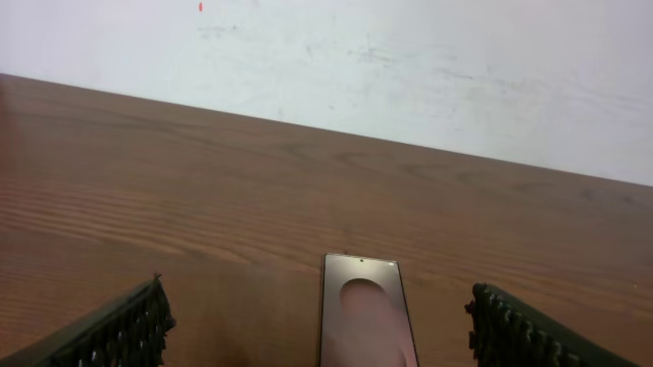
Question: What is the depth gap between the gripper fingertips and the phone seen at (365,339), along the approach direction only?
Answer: about 11.6cm

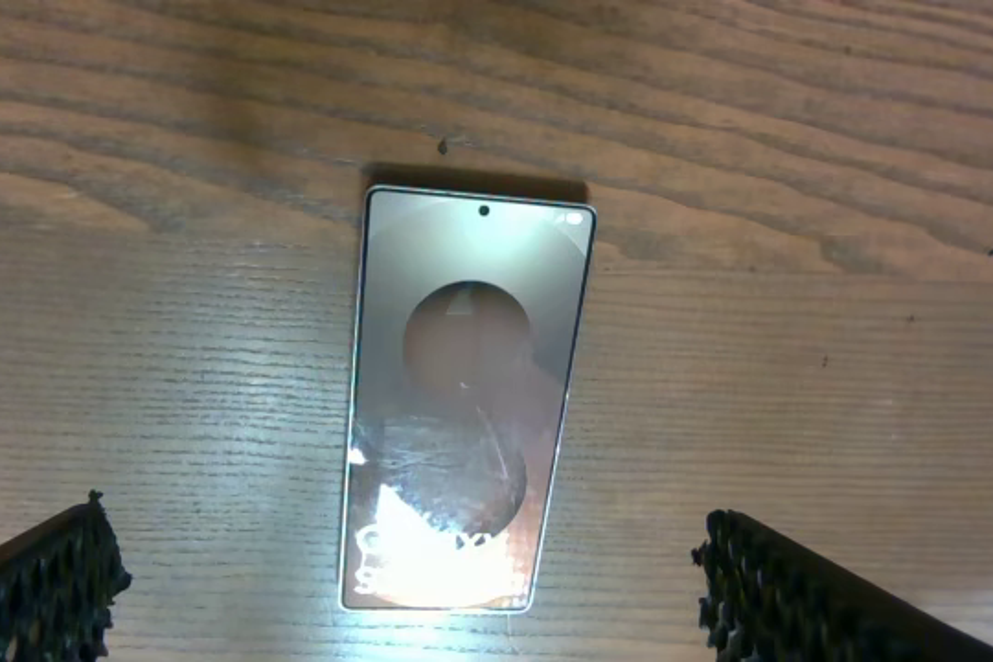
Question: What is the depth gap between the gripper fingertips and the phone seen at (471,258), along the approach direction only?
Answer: about 12.0cm

